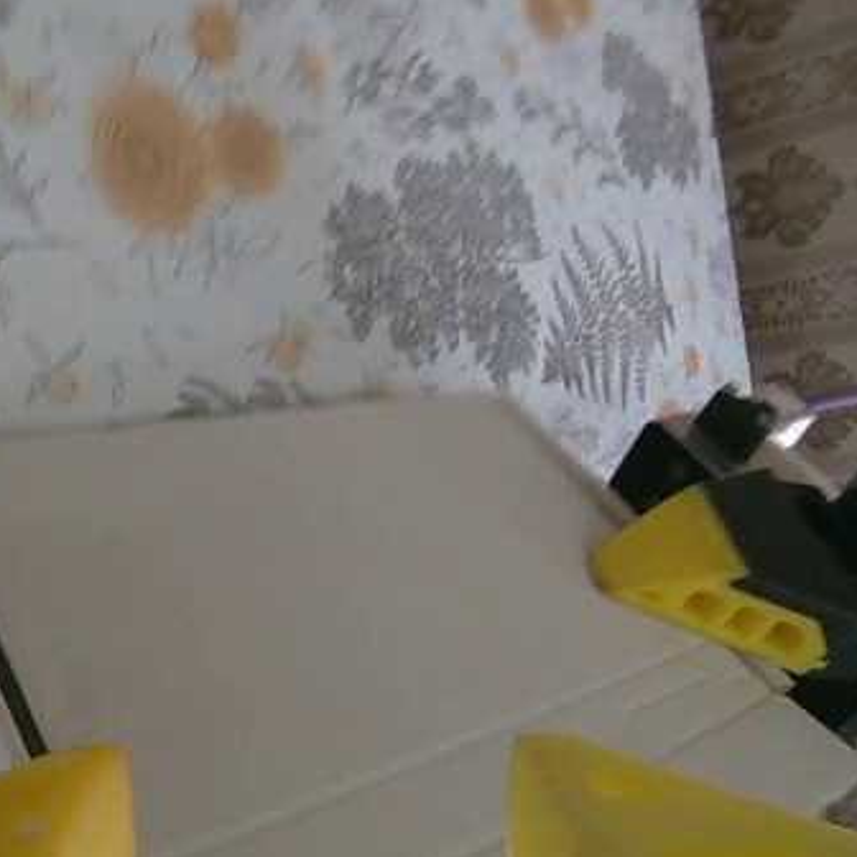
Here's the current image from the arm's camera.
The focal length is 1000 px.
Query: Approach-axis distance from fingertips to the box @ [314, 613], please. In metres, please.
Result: around 0.118 metres
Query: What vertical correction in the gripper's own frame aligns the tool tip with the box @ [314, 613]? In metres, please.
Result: down: 0.067 metres
